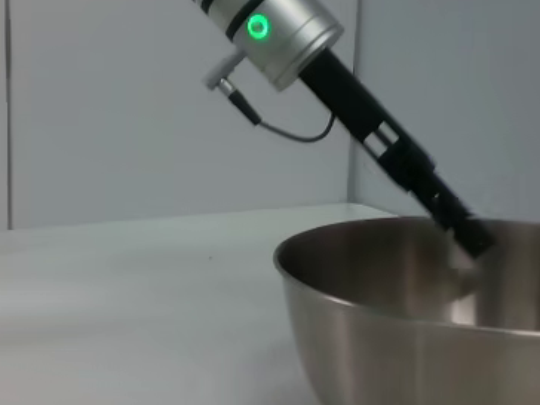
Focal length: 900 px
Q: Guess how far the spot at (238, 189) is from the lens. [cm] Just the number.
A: 99.7
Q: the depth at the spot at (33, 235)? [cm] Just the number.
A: 88.2
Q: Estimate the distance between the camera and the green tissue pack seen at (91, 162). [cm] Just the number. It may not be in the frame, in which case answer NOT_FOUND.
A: NOT_FOUND
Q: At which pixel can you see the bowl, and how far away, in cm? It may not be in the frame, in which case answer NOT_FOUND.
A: (506, 389), 36.3 cm
